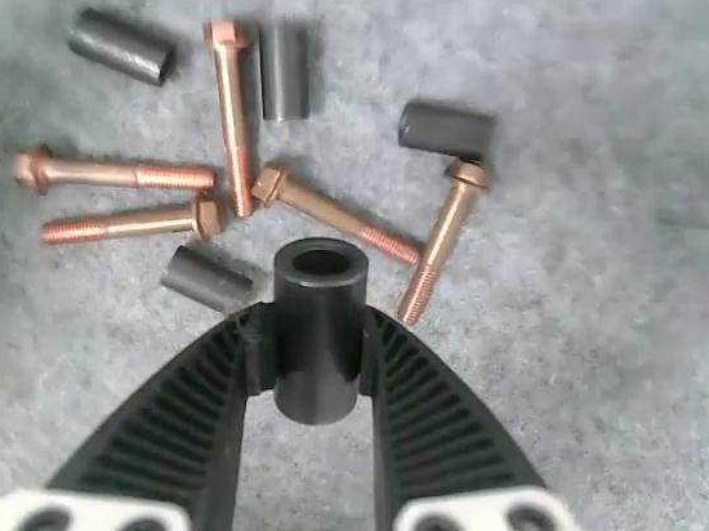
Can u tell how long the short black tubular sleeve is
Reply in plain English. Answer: It comes to about 4.2 centimeters.
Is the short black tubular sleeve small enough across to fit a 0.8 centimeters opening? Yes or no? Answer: No.
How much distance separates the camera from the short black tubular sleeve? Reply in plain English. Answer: I'd estimate 11.6 centimeters.
